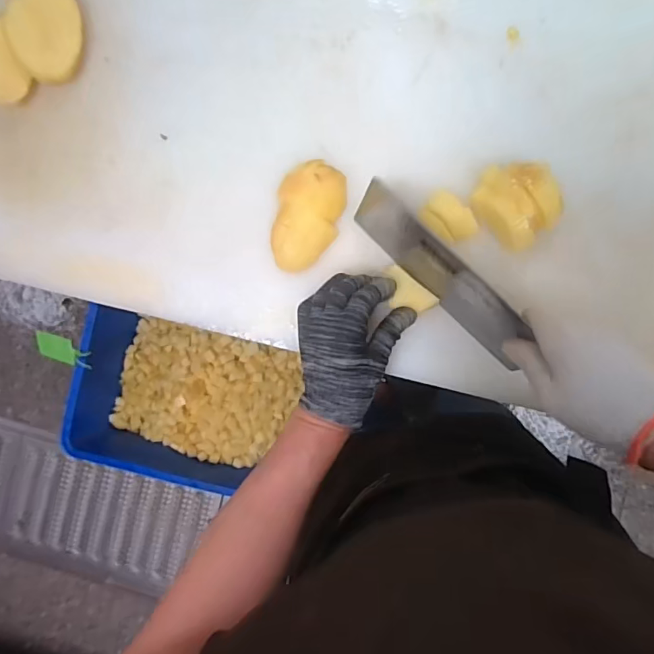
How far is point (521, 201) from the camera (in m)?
0.412
